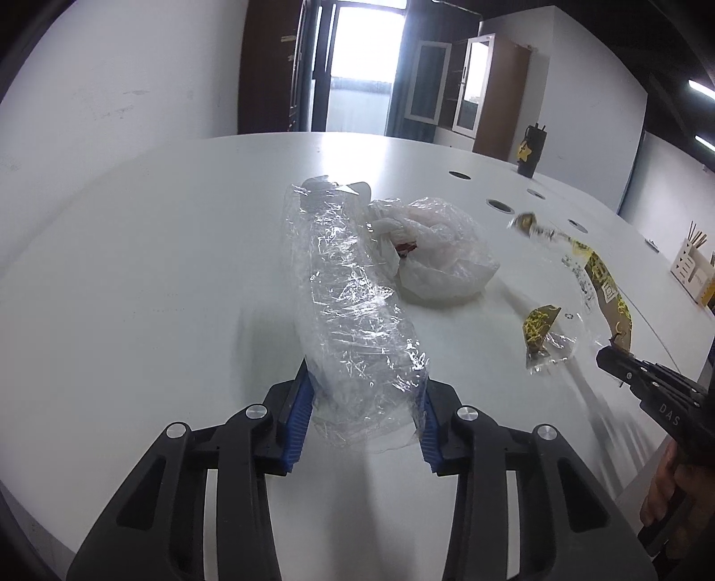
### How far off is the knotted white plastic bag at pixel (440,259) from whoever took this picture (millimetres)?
Approximately 232 millimetres.

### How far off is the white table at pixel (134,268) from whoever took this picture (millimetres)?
Approximately 226 millimetres.

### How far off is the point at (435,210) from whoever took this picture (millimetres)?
Approximately 246 millimetres.

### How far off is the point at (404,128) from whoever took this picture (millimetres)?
Approximately 2702 millimetres.

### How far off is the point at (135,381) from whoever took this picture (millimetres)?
Approximately 138 millimetres.

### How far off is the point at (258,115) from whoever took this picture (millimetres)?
Approximately 1818 millimetres.

